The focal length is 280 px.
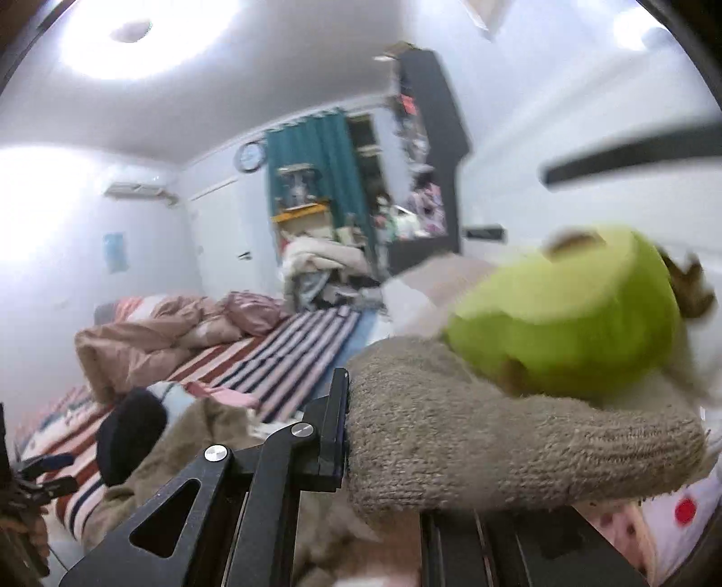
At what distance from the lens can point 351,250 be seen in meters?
2.041

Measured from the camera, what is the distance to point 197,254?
11.000ft

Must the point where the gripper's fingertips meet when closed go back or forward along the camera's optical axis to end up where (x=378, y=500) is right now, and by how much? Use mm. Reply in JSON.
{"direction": "back", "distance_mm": 72}

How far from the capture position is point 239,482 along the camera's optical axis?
0.208 ft

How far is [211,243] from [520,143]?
363.5cm

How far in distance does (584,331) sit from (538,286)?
0.083 meters

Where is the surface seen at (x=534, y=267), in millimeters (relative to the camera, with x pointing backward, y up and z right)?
(-264, 44, 202)

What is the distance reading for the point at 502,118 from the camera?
0.782m

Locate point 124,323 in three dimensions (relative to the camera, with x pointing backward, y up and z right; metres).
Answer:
(-0.773, -0.066, -0.860)

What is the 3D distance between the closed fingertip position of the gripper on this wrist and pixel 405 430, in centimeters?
5.9

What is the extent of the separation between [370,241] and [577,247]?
276.6cm

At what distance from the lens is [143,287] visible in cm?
240.7

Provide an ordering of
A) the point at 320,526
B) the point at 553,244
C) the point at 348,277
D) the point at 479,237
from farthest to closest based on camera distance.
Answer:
the point at 348,277 > the point at 479,237 > the point at 553,244 > the point at 320,526

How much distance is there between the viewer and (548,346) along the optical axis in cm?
20.4

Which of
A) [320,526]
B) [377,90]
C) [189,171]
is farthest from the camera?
[189,171]

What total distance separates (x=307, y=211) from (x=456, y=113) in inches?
75.62

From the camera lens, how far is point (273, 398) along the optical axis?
643 millimetres

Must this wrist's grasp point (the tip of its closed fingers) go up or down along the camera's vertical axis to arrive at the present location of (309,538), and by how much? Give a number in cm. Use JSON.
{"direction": "down", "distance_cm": 20.2}

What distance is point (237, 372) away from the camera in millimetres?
847

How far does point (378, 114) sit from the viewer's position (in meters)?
2.670

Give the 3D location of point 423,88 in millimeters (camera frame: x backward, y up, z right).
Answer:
(-1209, 1256, 393)

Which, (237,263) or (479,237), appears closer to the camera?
(479,237)

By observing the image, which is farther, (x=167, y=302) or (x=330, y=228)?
(x=330, y=228)

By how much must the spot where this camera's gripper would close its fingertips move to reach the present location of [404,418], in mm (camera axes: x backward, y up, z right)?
(53, 4, 13)

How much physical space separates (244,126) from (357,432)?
3.671 meters

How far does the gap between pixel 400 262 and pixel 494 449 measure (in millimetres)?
1480

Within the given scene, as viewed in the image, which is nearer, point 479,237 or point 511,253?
point 511,253
